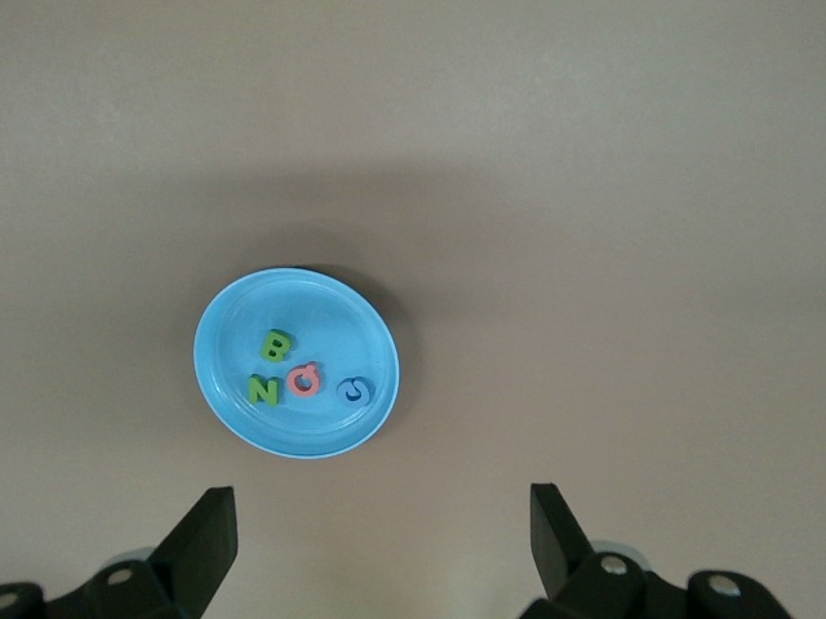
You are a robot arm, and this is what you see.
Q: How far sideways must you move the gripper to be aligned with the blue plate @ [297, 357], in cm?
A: 10.3 cm left
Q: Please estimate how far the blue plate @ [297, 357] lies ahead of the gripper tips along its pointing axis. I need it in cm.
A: approx. 33.0 cm
